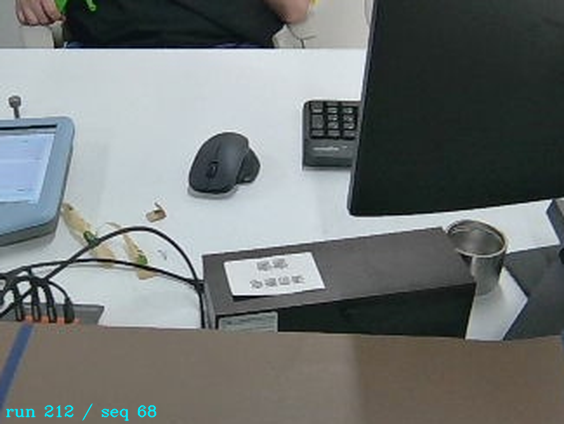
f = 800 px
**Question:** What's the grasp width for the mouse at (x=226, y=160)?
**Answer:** 8.1 cm

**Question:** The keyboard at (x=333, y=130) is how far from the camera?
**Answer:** 97.5 cm

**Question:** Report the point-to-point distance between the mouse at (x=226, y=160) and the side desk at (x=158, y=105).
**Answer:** 20.7 cm

